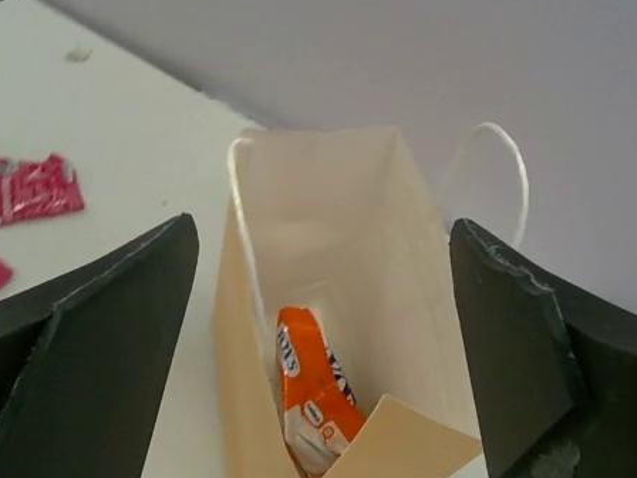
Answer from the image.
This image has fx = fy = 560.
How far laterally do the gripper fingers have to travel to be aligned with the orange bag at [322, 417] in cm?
Left by 1.1cm.
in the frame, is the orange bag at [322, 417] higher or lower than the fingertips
Lower.
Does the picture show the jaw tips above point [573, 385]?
Yes.
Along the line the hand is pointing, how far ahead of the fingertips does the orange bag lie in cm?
~3.4cm.
